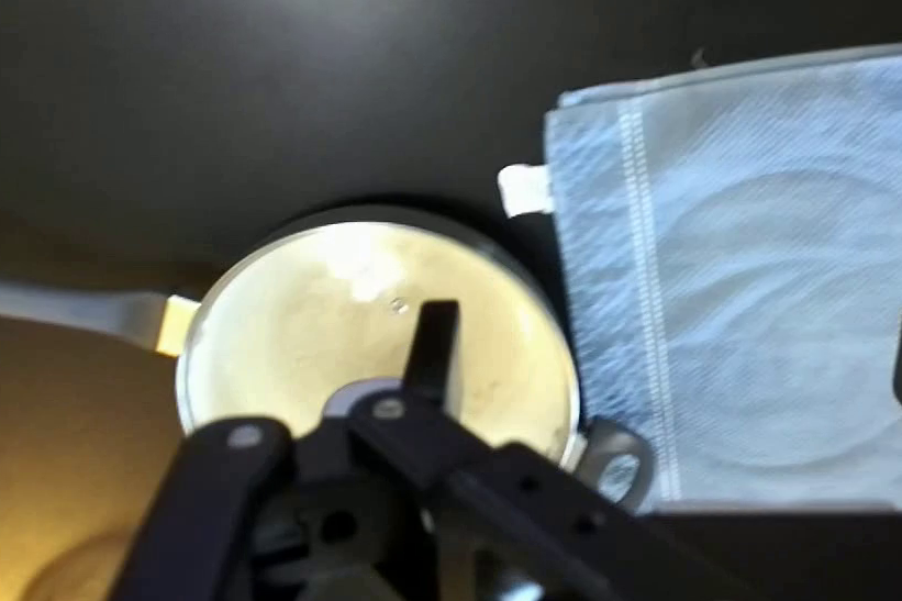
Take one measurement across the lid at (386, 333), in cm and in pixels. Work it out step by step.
Physical size ≈ 24.9 cm
Opposite edges: (195, 318), (568, 348)
Size in pixels = √((568 − 195)² + (348 − 318)²) = 374 px
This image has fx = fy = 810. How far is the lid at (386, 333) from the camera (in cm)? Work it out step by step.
Depth = focal length × physical size / size in pixels = 810 × 24.9 / 374 = 53.9 cm
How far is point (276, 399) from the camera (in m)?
0.619
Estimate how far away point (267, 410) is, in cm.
62.2
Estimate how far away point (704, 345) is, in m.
0.609
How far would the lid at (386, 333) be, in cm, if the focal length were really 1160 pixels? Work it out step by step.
Depth = focal length × physical size / size in pixels = 1160 × 24.9 / 374 = 77.2 cm
